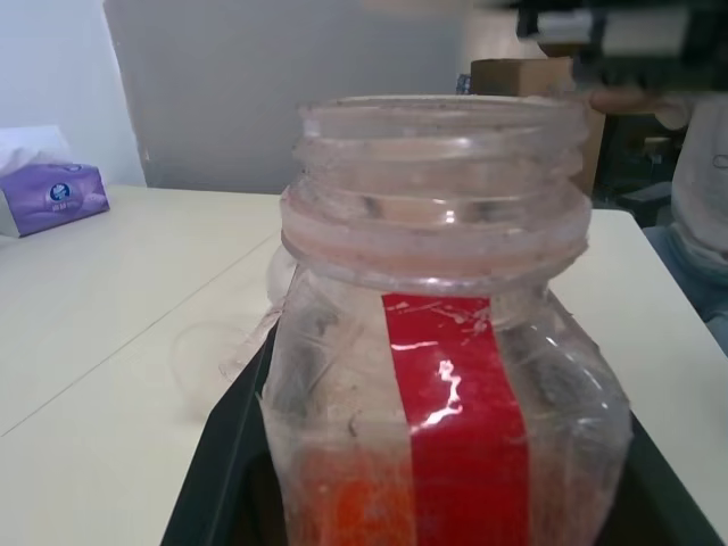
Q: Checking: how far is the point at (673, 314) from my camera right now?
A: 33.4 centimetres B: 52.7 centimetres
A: A
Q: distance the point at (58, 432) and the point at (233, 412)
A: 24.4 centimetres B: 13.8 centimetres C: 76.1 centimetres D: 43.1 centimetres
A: A
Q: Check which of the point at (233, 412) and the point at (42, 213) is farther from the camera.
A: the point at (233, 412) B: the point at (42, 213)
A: B
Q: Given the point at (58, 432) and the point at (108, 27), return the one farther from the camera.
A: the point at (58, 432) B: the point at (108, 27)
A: B
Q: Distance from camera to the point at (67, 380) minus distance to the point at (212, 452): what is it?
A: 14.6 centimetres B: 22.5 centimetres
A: B
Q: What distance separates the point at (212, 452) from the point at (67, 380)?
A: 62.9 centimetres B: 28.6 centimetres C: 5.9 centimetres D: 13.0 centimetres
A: B
